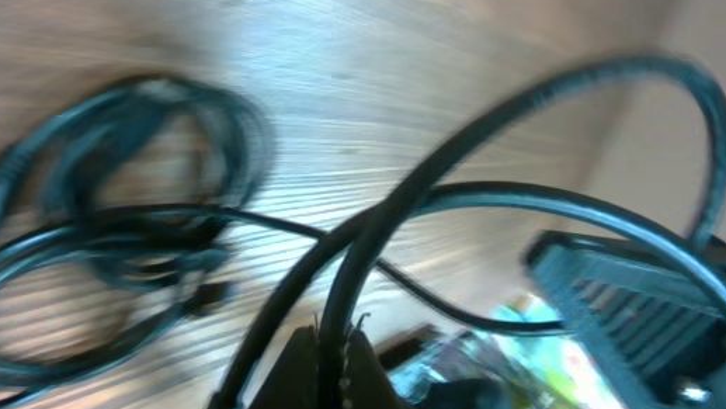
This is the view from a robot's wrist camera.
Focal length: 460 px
**Question:** The surface at (51, 197) — depth in millimetres? No need to be exact.
**Answer:** ~173 millimetres.

**Question:** Along the viewing direction, how far away is the surface at (70, 222) in millimetres? No need to be exact.
**Answer:** ~179 millimetres.

**Question:** depth of the surface at (157, 24)
Measure in millimetres. No need to be exact.
**Answer:** ~174 millimetres.

**Question:** Camera distance of the surface at (304, 387) in millimetres? No need to be exact.
**Answer:** ~68 millimetres.

**Question:** Determine the additional camera distance of the surface at (443, 83) over the surface at (257, 266). Measure in millimetres. No need to be exact.
**Answer:** ~51 millimetres.

